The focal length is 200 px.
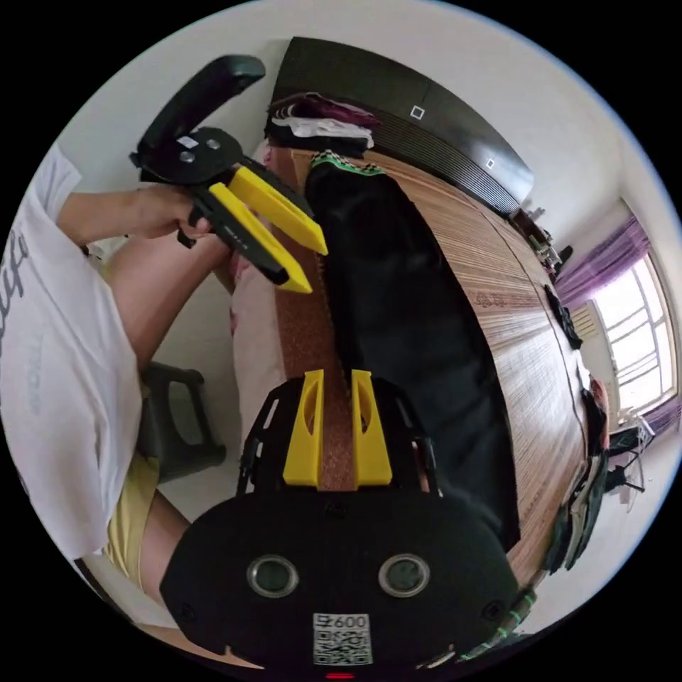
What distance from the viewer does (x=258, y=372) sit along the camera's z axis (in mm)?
261

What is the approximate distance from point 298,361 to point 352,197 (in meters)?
0.42

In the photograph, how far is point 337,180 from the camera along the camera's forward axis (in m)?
0.41

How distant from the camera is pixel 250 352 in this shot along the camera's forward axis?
10.94 inches

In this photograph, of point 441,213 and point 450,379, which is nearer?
point 450,379

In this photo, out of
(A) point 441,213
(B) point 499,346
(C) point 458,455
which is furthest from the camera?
(A) point 441,213

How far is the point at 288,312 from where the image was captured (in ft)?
0.91

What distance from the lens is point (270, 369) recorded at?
254mm

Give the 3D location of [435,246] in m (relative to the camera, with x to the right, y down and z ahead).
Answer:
(0.243, -0.257, 0.423)

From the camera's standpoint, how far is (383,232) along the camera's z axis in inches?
15.16

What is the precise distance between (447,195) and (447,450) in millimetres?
1086

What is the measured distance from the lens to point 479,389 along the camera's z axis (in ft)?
1.06

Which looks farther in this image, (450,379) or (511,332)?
(511,332)

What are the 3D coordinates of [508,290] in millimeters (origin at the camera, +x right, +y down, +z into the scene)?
(609, -211, 539)

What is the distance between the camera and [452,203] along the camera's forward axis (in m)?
0.69

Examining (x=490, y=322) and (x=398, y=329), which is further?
(x=490, y=322)

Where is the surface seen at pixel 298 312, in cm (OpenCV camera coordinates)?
(-5.4, -5.5, 28.2)

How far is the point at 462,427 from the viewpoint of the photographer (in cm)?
28.6

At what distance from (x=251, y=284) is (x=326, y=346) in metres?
0.17

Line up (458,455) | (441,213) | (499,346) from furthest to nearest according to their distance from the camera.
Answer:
(441,213) → (499,346) → (458,455)

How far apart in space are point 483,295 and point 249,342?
0.58 meters

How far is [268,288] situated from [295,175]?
1.331 ft

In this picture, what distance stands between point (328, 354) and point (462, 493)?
1.068ft
